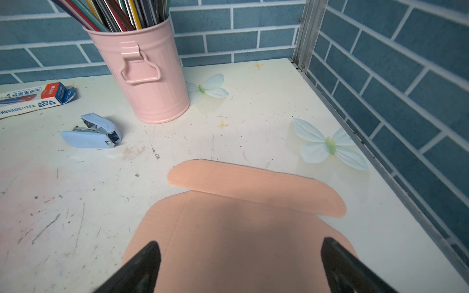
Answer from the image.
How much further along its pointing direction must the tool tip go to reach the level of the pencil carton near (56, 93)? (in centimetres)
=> 23.7
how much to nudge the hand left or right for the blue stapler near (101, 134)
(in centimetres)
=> left by 17.5
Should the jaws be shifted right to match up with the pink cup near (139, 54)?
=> no
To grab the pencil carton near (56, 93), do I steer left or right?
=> left
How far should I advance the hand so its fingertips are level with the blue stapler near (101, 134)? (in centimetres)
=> 14.1
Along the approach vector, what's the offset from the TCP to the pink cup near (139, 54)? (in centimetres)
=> 15.0
